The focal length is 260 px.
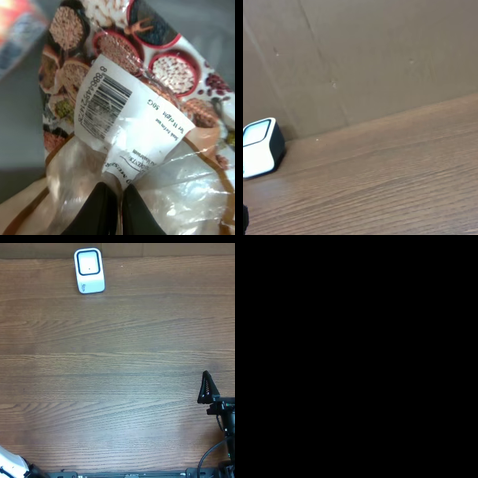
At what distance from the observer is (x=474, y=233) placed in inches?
10.86

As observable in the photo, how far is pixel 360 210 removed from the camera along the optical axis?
0.372 m

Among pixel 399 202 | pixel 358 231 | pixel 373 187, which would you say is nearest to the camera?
pixel 358 231

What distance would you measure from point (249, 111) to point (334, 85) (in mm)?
245

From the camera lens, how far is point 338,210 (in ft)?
1.274

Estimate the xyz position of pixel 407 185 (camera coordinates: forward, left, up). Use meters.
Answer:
(0.385, -0.073, -0.104)

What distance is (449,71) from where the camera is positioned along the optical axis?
1.895 feet

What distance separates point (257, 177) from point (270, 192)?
0.091 meters

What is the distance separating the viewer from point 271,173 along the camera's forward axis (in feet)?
1.874

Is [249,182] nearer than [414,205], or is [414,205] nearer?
[414,205]

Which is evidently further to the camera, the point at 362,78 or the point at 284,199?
the point at 362,78

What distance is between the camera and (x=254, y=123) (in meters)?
0.641

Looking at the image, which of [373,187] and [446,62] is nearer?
[373,187]

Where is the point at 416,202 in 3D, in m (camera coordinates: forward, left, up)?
(0.347, -0.079, -0.118)

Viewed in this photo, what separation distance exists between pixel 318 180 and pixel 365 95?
243 mm

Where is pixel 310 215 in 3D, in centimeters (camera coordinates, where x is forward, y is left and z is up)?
(40.0, 7.7, -15.3)

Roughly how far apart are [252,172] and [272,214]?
0.161 metres

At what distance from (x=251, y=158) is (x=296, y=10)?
1.097 ft

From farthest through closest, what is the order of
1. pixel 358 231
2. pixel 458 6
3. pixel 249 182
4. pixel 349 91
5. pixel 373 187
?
pixel 349 91 > pixel 249 182 > pixel 458 6 > pixel 373 187 > pixel 358 231

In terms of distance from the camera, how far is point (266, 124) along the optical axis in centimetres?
61.9

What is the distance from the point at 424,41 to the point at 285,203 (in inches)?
17.06

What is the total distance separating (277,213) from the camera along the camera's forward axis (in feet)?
1.423

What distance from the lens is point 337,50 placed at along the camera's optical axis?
594 millimetres
